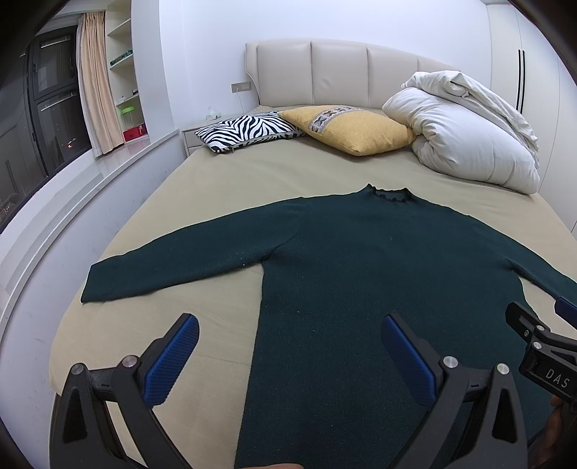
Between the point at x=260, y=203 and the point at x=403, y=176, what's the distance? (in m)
Estimated: 0.398 m.
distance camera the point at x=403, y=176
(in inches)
20.7 in, roughly.
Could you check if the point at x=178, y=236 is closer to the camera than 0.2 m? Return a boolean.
False
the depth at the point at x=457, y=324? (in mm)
Roughly 219 mm from the viewpoint.
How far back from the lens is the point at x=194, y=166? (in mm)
That's 628 mm.
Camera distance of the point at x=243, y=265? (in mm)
About 310 mm.
